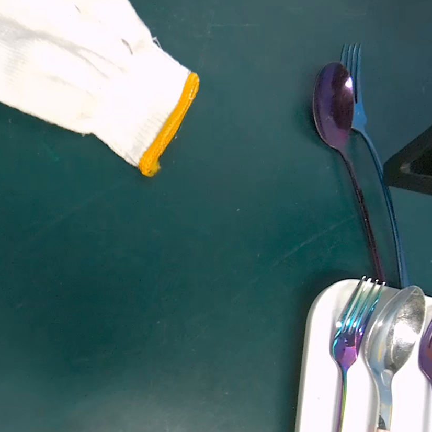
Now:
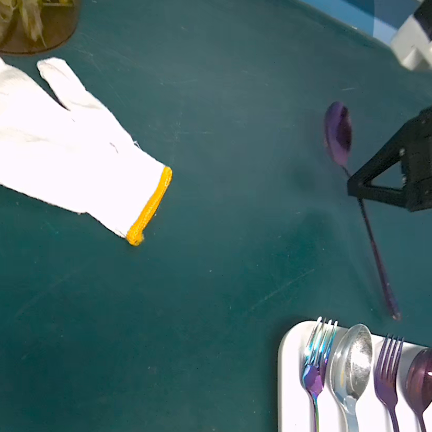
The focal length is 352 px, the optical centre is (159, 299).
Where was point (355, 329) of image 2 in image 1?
[406, 291]
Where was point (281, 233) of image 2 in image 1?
[331, 165]
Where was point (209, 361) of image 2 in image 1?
[229, 318]
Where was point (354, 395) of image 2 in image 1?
[393, 367]
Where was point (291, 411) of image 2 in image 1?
[315, 383]
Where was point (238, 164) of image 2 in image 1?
[286, 72]
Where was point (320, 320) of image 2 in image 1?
[364, 279]
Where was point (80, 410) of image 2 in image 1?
[81, 365]
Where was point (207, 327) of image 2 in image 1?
[229, 278]
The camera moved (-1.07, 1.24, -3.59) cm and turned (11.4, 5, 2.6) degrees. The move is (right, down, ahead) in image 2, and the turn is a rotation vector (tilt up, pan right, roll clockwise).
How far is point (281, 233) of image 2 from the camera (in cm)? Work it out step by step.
Match in image 1: (331, 165)
Lens distortion: small, but non-square pixels can throw off triangulation
Estimated depth ≈ 32.4 cm
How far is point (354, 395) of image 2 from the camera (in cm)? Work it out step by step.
Match in image 1: (393, 367)
Lens distortion: small, but non-square pixels can throw off triangulation
Estimated depth ≈ 28.1 cm
